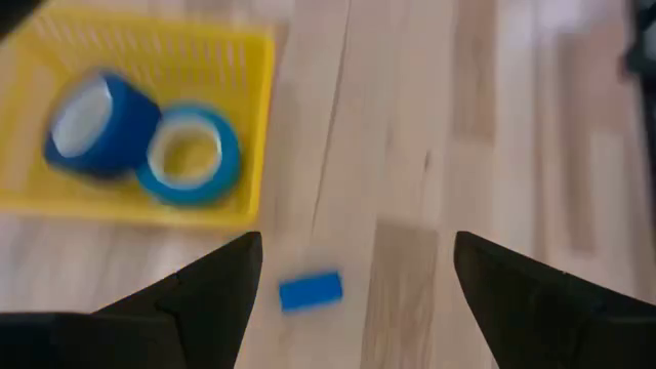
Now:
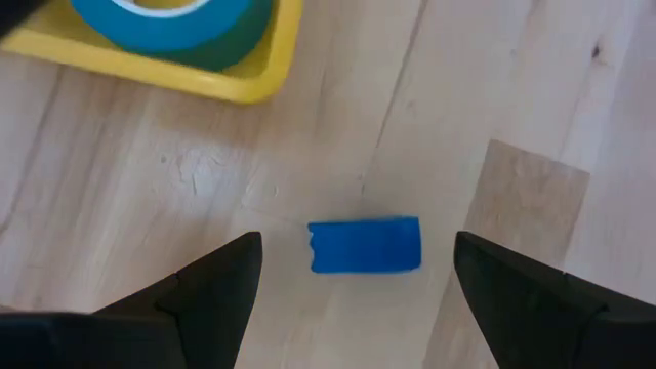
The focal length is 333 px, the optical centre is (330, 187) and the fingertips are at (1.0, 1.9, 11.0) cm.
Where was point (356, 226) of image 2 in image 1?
[304, 282]
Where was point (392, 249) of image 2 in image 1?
[324, 290]
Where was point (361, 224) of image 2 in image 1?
[306, 281]
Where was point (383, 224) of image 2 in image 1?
[318, 279]
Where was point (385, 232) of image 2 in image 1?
[319, 282]
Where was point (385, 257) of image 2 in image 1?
[321, 295]
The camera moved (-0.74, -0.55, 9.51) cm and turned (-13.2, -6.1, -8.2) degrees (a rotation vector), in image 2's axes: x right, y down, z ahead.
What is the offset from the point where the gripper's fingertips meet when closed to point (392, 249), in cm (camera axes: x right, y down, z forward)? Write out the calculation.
In image 1: (324, 290)
Lens distortion: small
Without the rotation = (324, 290) rotated by (13.2, 6.1, 8.2) degrees = (350, 211)
Parallax in x = 350 − 392 = -42 px
Pixels from centre = 350 − 330 = 20 px
Depth = (focal length × move right − pixels from centre × move ahead) / parallax = (333 × (-0.74) − 20 × 9.51) / (-42) = (-246.42 − 190.2) / (-42) = -436.62 / (-42) = 10.4 cm
Right of the camera = (x − centre x) × depth / focal length = (392 − 330) × 10.4 / 333 = 1.9 cm
Down from the camera = (y − centre y) × depth / focal length = (249 − 187) × 10.4 / 333 = 1.9 cm
Offset = (right, down, depth) − fingertips = (1.9, 1.9, 10.4) − (1.0, 1.9, 11.0) = (0.9, 0.0, -0.6) cm
Between the fingers? yes
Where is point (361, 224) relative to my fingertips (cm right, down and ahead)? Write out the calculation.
In image 1: (306, 281)
Lens distortion: small
Without the rotation = (306, 281) rotated by (13.2, 6.1, 8.2) degrees = (334, 200)
Parallax in x = 334 − 361 = -27 px
Pixels from centre = 334 − 330 = 4 px
Depth = (focal length × move right − pixels from centre × move ahead) / parallax = (333 × (-0.74) − 4 × 9.51) / (-27) = (-246.42 − 38.04) / (-27) = -284.46 / (-27) = 10.5 cm
Right of the camera = (x − centre x) × depth / focal length = (361 − 330) × 10.5 / 333 = 1.0 cm
Down from the camera = (y − centre y) × depth / focal length = (224 − 187) × 10.5 / 333 = 1.2 cm
Offset = (right, down, depth) − fingertips = (1.0, 1.2, 10.5) − (1.0, 1.9, 11.0) = (0.0, -0.7, -0.5) cm
Between the fingers? yes
